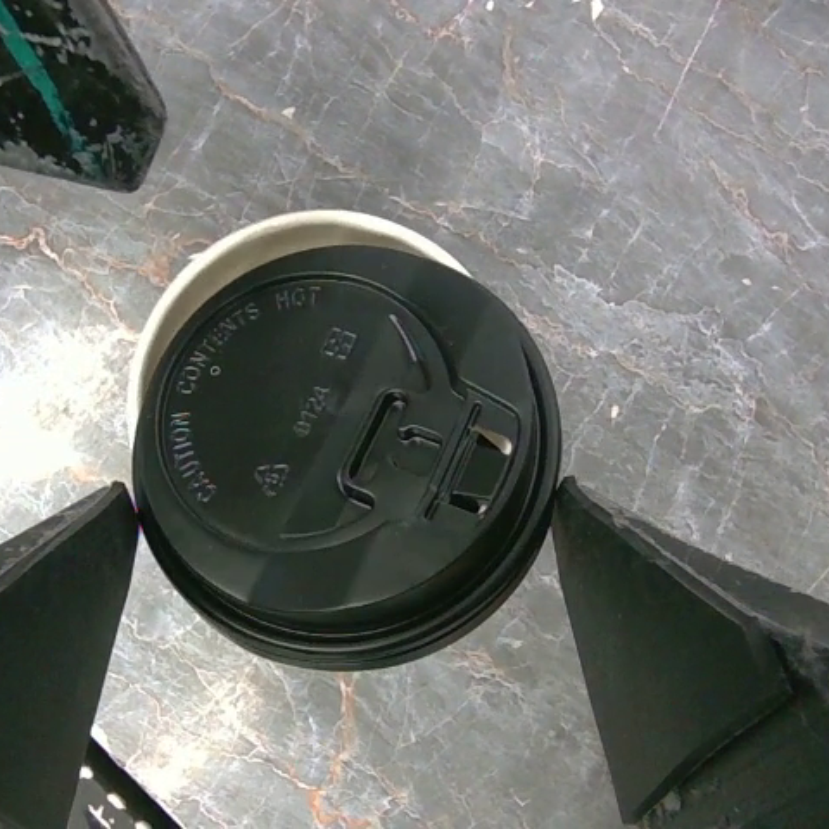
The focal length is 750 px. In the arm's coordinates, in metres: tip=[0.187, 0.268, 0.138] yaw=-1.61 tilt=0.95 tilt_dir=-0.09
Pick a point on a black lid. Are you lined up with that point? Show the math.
Black lid: at (351, 436)
Going straight down, the gripper lands at: (342, 500)
Offset right in the image ≈ 0.002 m
Offset up in the image ≈ 0.012 m
Image right, in the arm's axes = (cos(yaw), sin(yaw)) = (cos(-1.61), sin(-1.61)) = (-0.039, -0.999)
Image up, in the arm's axes = (-sin(yaw), cos(yaw)) = (0.999, -0.039)
Move = offset right * image right + offset up * image up = 0.002 * (-0.039, -0.999) + 0.012 * (0.999, -0.039) = (0.012, -0.002) m
Goal = tip + move = (0.187, 0.268) + (0.012, -0.002) = (0.199, 0.266) m
Distance to move = sqrt(0.012^2 + (-0.002)^2) = 0.012 m
Lined up (within 0.02 m)? 0.012 < 0.02, so yes
